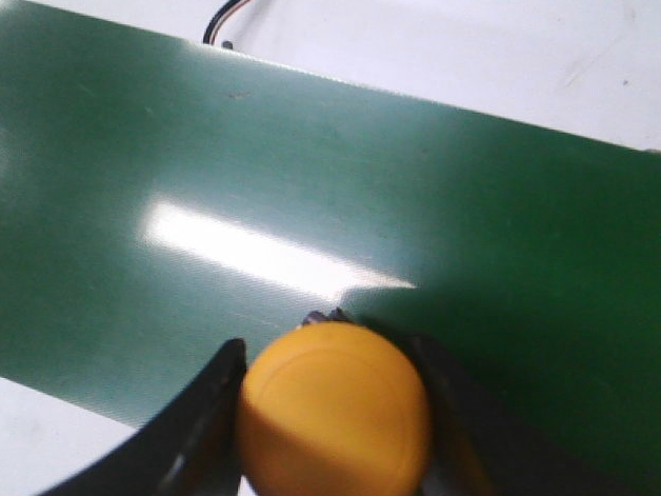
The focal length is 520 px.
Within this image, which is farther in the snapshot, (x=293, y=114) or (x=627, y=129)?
(x=627, y=129)

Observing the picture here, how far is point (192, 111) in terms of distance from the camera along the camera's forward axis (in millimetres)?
206

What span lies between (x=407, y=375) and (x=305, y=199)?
0.113 metres

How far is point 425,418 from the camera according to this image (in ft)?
0.303

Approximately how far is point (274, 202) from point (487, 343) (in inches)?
3.68

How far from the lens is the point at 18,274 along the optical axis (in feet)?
0.681

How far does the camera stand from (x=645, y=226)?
0.182 meters

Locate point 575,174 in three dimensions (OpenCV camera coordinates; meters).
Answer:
(0.087, -0.026, 0.186)

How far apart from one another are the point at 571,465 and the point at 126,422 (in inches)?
6.74

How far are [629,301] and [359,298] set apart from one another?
0.092 meters

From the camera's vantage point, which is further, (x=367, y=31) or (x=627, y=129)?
(x=367, y=31)

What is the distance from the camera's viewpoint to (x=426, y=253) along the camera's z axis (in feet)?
0.624

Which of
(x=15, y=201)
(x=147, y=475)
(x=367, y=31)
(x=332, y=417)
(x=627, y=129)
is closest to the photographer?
(x=147, y=475)

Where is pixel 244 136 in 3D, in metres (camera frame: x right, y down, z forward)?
(-0.034, -0.044, 0.203)

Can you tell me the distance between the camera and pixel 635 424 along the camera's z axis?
17.6 centimetres

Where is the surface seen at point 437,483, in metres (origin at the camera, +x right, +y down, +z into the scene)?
(0.019, 0.041, 0.093)

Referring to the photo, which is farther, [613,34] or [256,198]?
[613,34]

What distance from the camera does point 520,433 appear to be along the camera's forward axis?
77 mm

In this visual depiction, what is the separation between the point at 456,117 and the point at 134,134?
0.127 meters

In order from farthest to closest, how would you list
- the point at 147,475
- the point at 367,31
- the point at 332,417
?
the point at 367,31 → the point at 332,417 → the point at 147,475

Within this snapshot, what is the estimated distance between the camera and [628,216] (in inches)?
7.20

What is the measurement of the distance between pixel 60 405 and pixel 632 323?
0.266 m

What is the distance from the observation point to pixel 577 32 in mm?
262
